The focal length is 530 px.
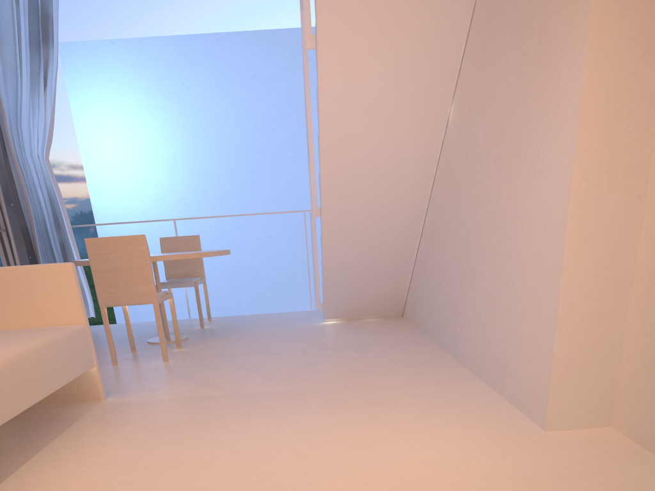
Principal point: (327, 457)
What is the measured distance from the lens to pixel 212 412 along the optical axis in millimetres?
1249

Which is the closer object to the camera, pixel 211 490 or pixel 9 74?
pixel 211 490

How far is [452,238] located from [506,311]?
0.50 m

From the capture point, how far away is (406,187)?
5.60ft

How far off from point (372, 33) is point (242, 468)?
1102 mm

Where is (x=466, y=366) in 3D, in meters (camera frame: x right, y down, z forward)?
(0.39, -0.26, 1.49)

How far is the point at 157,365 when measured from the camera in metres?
1.78

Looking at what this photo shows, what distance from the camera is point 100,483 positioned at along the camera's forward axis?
91cm

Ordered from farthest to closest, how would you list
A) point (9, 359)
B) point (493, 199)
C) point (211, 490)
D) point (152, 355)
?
point (152, 355) > point (493, 199) > point (9, 359) > point (211, 490)

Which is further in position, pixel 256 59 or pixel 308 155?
pixel 256 59

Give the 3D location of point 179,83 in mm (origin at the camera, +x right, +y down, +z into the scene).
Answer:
(-2100, -5300, 7463)

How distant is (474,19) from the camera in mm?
1224

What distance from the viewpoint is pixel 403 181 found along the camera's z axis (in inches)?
66.2

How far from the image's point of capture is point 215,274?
847 cm

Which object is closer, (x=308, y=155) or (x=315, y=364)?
(x=315, y=364)

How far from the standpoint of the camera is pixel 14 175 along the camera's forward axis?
2.42 meters

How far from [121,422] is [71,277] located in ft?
1.26

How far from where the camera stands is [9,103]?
231cm

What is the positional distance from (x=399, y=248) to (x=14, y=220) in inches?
69.0

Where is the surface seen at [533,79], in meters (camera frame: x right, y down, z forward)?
(0.37, -0.68, 0.95)

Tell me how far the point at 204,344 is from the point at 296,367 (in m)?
0.62

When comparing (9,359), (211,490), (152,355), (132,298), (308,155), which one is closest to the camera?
(211,490)

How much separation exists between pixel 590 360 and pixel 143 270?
54.1 inches
